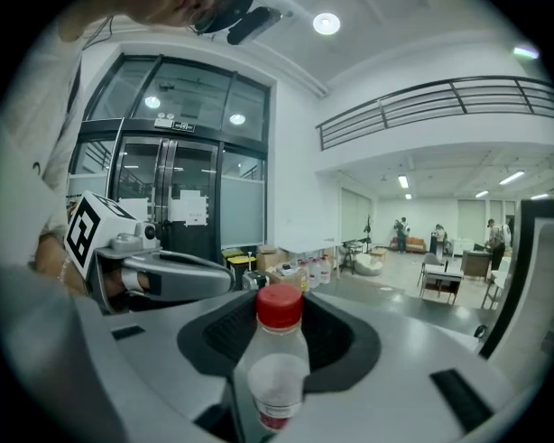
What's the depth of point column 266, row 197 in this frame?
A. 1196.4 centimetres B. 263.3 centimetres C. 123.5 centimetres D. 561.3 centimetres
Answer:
B.
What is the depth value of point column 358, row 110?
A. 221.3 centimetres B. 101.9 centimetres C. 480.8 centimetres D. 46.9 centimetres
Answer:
A.
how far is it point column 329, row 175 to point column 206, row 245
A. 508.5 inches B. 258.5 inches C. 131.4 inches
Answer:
C.
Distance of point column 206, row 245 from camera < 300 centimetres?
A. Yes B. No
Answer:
A.
